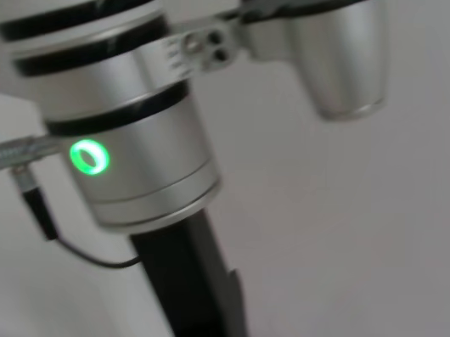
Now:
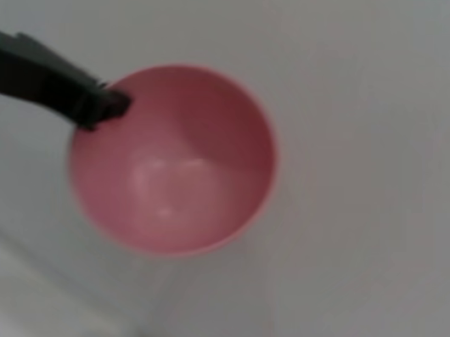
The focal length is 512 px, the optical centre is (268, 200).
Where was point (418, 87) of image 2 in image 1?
out of view
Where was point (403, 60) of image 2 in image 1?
out of view
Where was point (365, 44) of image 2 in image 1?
out of view
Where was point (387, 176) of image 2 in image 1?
out of view
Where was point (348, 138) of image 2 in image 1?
out of view
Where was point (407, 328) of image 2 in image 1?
out of view
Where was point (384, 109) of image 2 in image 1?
out of view
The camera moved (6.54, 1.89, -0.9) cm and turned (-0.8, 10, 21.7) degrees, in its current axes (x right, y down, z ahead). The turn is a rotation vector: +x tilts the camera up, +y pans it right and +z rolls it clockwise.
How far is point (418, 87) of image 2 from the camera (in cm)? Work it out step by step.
Match in image 1: out of view, so can't triangulate
Estimated depth ≈ 40.6 cm
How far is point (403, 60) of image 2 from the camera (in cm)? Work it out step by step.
Match in image 1: out of view, so can't triangulate
Estimated depth ≈ 40.6 cm
